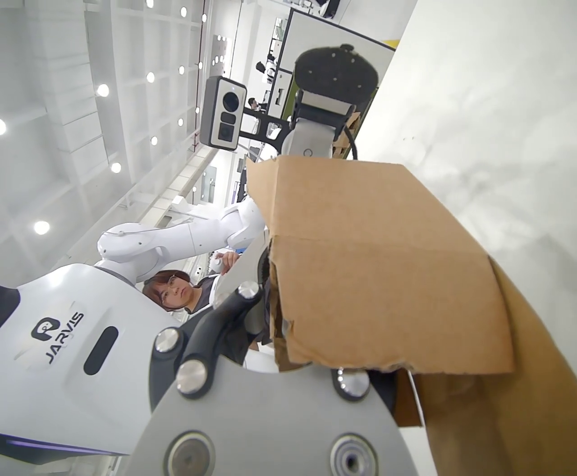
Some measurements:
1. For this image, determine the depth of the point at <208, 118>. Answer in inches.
8.3 inches
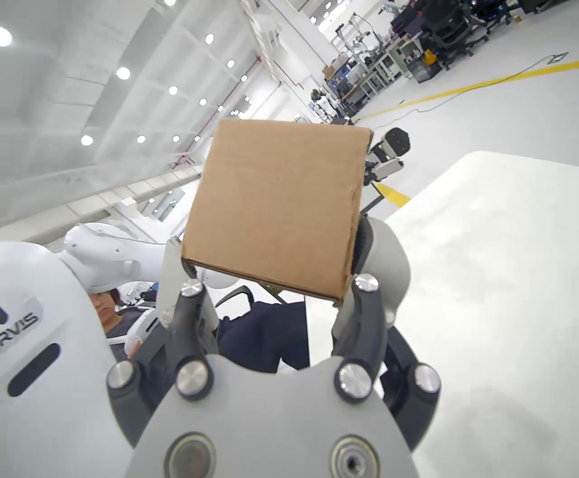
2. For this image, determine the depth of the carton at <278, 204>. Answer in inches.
3.9 inches
